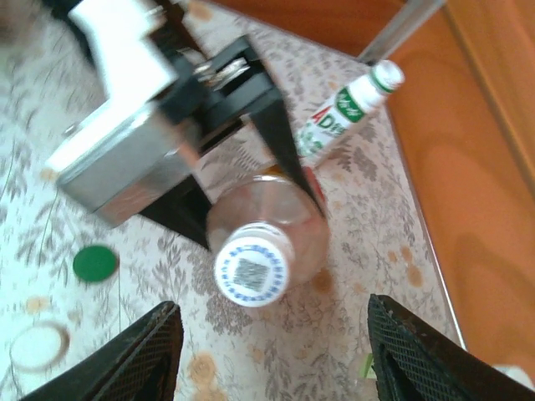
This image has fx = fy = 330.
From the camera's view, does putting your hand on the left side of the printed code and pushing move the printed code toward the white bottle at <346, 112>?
Yes
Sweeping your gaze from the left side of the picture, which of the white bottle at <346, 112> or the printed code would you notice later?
The white bottle
